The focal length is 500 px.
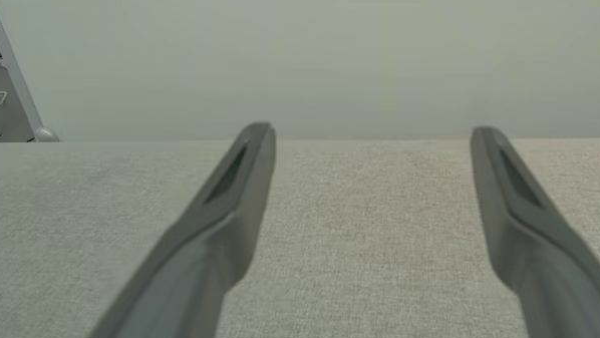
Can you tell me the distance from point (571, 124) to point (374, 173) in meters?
0.334

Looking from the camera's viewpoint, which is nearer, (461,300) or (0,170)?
(461,300)

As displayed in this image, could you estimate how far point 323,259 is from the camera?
313 millimetres

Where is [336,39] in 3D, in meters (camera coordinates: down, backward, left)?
(-0.162, -0.607, -0.046)

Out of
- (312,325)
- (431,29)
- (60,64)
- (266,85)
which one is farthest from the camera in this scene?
(60,64)

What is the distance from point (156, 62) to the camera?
712 millimetres

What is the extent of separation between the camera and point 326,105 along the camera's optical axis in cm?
66.5

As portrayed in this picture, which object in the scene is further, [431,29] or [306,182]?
[431,29]

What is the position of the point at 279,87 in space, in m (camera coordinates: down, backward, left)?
(-0.111, -0.673, 0.028)

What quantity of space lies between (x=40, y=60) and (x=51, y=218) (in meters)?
0.475

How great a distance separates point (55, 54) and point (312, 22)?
41.0 centimetres

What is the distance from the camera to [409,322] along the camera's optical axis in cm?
26.7

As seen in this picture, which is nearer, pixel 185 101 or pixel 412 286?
pixel 412 286

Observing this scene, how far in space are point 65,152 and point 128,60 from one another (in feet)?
0.845

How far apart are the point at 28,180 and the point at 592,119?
0.602m

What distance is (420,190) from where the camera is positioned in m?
0.364

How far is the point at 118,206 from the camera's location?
0.399 m

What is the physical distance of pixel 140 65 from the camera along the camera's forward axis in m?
0.722

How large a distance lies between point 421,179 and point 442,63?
259mm

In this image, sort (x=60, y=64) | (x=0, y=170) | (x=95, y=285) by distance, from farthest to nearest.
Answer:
(x=60, y=64)
(x=0, y=170)
(x=95, y=285)

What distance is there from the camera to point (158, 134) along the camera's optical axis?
785mm

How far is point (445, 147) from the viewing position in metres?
0.419

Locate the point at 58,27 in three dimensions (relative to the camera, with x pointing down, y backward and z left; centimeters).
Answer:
(-20.6, -72.9, 34.9)
